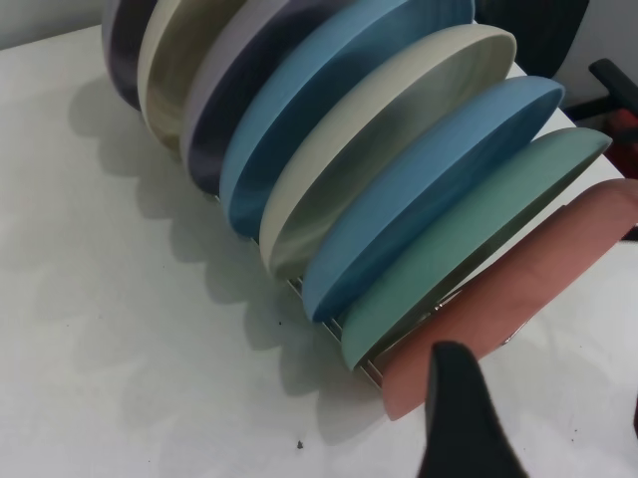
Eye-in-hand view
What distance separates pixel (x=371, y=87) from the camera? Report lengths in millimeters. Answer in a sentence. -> The camera is separated from pixel (x=371, y=87) by 283 millimeters.
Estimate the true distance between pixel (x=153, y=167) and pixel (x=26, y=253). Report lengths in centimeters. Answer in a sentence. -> The Euclidean distance from pixel (x=153, y=167) to pixel (x=26, y=253) measures 10.2 centimeters.
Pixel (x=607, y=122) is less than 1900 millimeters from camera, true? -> Yes.
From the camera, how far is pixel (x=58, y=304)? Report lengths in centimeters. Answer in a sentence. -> Pixel (x=58, y=304) lies at roughly 35.2 centimeters from the camera.
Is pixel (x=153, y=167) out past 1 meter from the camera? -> No.
